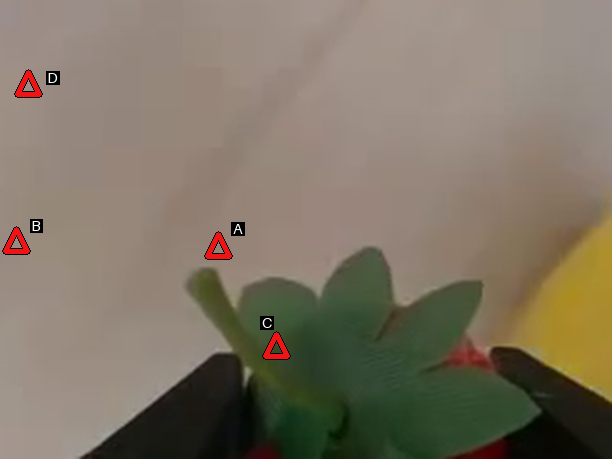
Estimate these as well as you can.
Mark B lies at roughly 14 cm from the camera.
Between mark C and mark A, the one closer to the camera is mark C.
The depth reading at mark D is 13 cm.
